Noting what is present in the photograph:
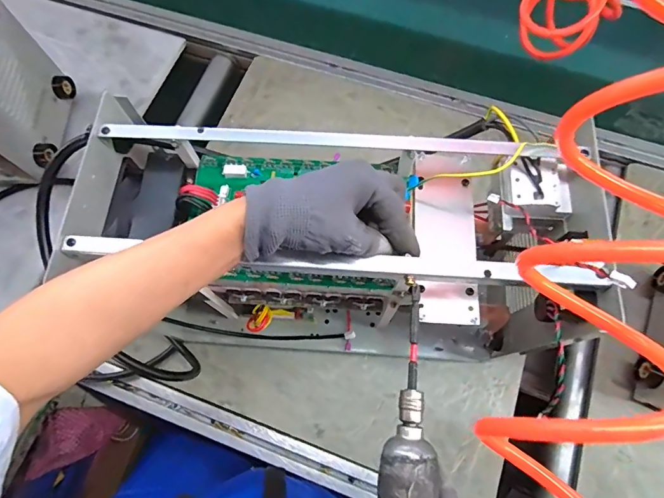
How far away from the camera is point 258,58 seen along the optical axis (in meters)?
0.799

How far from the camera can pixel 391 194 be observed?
0.324m

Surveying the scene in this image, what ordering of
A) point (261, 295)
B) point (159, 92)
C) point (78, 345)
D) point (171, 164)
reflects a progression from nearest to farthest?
1. point (78, 345)
2. point (171, 164)
3. point (261, 295)
4. point (159, 92)

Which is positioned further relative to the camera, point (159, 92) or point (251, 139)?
point (159, 92)

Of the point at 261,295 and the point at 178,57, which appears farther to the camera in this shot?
the point at 178,57

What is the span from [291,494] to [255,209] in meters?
0.339

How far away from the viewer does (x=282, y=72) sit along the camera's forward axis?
78.7 centimetres

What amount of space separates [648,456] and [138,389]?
0.714 m

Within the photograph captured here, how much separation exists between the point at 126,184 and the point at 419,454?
1.206ft

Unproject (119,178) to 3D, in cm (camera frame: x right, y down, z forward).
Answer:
(-21.7, -7.2, 42.5)

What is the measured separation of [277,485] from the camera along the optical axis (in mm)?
466

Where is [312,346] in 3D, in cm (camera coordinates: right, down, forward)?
(-2.9, 14.2, 61.0)

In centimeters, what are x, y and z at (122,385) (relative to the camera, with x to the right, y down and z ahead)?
(-30.9, 20.1, 61.5)

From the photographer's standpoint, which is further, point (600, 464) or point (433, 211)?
point (600, 464)

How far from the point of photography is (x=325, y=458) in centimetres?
56.9

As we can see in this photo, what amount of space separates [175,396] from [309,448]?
0.681ft

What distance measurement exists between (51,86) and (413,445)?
787mm

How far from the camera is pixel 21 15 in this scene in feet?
2.620

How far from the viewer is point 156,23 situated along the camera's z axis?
2.704ft

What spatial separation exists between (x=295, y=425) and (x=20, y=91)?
2.139 ft

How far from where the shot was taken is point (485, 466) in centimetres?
56.2

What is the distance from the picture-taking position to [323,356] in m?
0.609

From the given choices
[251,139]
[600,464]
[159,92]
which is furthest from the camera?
[159,92]
